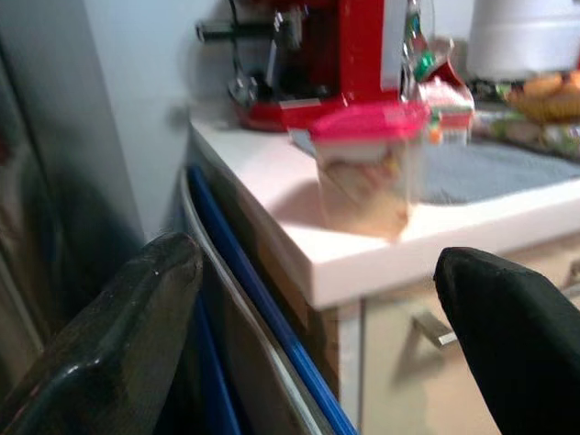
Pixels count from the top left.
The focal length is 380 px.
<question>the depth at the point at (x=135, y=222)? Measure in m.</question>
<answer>0.726 m</answer>
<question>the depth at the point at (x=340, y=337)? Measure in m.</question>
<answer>0.270 m</answer>
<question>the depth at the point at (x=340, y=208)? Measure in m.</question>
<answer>0.240 m</answer>
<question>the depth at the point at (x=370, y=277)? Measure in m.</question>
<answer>0.236 m</answer>
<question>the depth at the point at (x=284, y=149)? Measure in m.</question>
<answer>0.468 m</answer>
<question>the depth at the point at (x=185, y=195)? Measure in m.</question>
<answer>0.613 m</answer>
